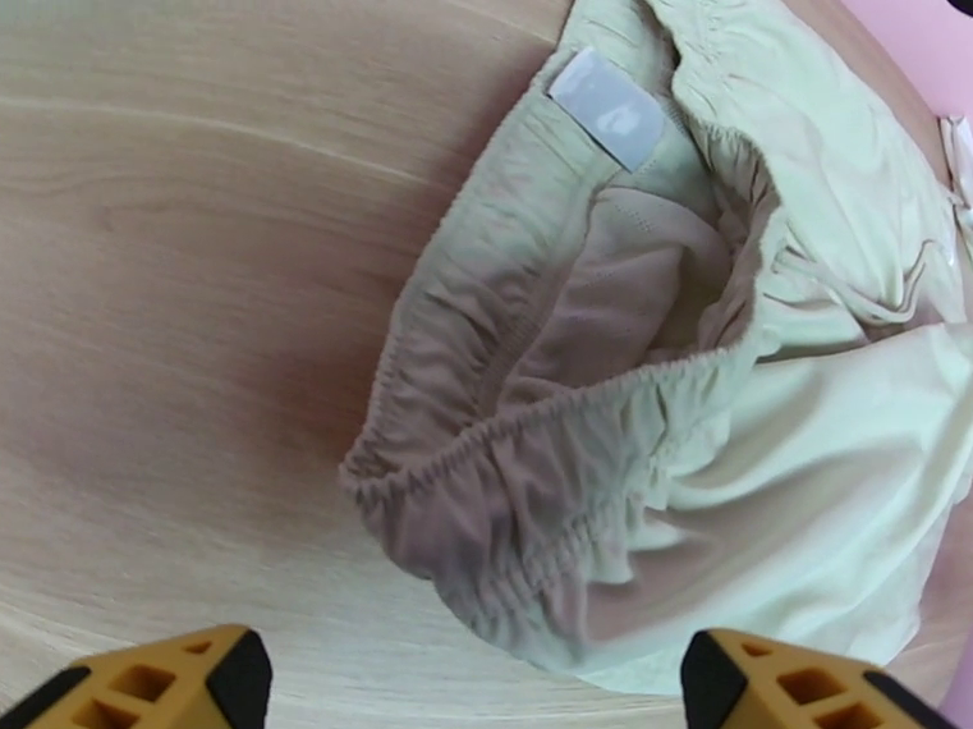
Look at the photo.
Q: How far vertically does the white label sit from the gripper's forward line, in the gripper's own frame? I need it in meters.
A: 0.099 up
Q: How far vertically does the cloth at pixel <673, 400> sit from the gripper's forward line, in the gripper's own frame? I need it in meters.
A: 0.018 up
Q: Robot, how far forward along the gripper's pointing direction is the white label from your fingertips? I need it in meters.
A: 0.159
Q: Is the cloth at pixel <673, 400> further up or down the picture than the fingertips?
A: up
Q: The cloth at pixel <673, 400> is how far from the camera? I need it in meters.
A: 0.143
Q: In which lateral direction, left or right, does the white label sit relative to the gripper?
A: right
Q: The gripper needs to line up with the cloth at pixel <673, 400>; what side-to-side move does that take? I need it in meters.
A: 0.055 right
